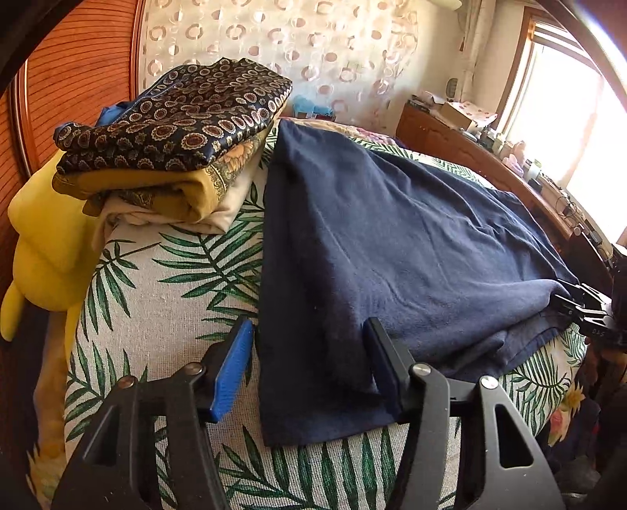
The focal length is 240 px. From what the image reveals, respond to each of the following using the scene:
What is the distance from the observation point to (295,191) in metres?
0.190

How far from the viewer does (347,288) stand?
0.127 metres

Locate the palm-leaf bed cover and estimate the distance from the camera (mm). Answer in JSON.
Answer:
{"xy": [157, 298], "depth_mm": 120}

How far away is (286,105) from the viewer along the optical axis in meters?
1.638

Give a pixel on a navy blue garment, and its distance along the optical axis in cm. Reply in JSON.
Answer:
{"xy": [392, 235], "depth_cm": 18.3}

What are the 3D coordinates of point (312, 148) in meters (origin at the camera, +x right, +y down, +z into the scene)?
(0.005, -0.120, 0.233)

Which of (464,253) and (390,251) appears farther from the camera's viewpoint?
(464,253)

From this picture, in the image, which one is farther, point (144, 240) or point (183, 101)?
point (183, 101)

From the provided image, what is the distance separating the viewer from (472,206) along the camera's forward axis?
272mm

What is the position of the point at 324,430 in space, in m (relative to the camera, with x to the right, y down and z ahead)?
(0.008, 0.077, 0.092)

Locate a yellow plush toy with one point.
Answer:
(47, 243)

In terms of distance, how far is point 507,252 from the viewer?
0.223 m

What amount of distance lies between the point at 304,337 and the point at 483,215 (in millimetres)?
303

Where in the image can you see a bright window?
(568,118)

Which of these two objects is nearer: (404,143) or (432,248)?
(432,248)

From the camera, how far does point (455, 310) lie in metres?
0.138

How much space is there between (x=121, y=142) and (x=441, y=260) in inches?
9.87

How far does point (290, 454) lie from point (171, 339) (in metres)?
0.082

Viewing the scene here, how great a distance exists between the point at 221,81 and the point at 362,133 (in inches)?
46.57

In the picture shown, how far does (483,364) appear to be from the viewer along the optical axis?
118mm

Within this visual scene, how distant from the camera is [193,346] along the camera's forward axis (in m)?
0.109
